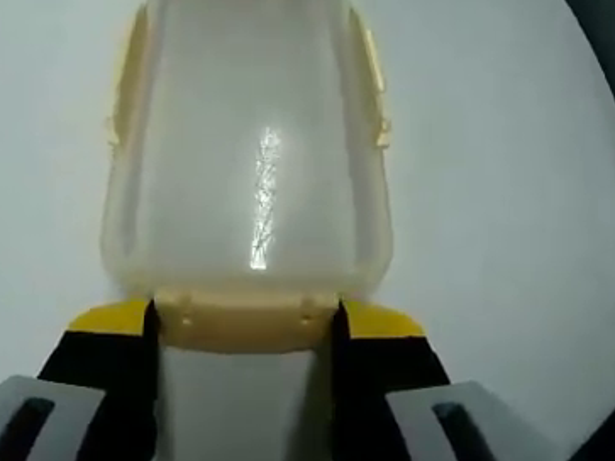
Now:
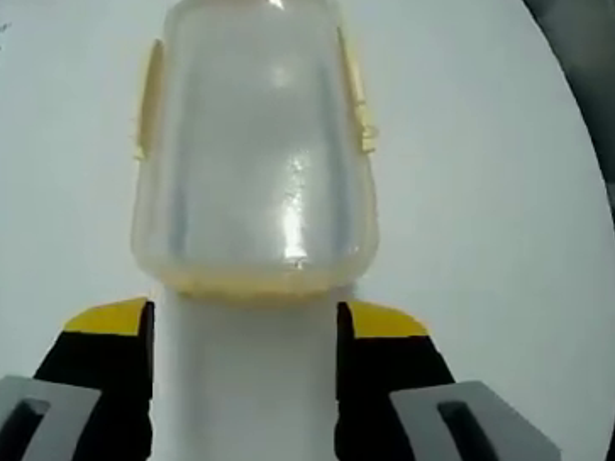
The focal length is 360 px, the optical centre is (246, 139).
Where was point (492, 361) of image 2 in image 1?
[475, 23]
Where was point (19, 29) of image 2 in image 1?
out of view
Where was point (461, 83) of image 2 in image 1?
out of view
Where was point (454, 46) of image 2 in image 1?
out of view
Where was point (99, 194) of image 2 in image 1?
out of view
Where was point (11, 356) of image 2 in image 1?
out of view
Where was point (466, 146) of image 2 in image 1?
out of view
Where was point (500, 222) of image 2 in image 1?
out of view
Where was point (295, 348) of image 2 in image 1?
out of view
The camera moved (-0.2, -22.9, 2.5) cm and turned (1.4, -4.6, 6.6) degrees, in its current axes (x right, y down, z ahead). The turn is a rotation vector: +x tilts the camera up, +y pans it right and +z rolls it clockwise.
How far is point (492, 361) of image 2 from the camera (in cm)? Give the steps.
In image 1: (475, 23)
Lens distortion: too large to triangulate
Depth ≈ 15.4 cm
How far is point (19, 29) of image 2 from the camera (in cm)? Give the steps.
In image 1: out of view, so can't triangulate
Depth ≈ 34.2 cm
